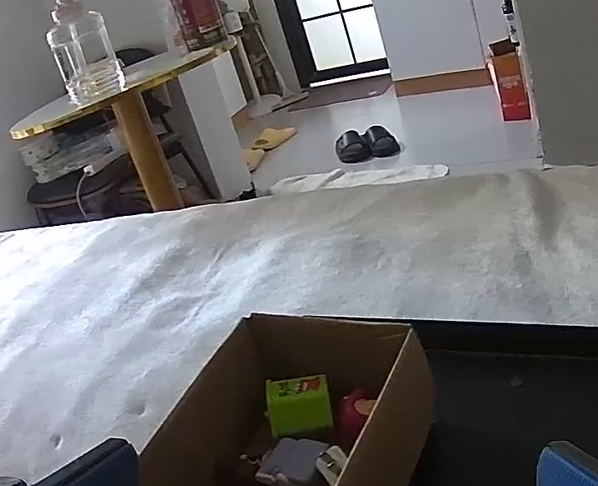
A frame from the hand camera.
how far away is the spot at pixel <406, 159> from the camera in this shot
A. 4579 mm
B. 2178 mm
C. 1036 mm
B
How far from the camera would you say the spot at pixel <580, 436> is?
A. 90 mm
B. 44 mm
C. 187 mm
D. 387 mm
D
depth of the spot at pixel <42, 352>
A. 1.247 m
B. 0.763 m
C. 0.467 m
B
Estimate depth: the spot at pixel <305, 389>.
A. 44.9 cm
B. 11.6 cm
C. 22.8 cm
A
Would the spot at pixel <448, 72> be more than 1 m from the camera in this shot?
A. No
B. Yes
B
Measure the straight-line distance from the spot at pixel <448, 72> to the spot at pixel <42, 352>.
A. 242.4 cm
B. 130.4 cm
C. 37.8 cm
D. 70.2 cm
A
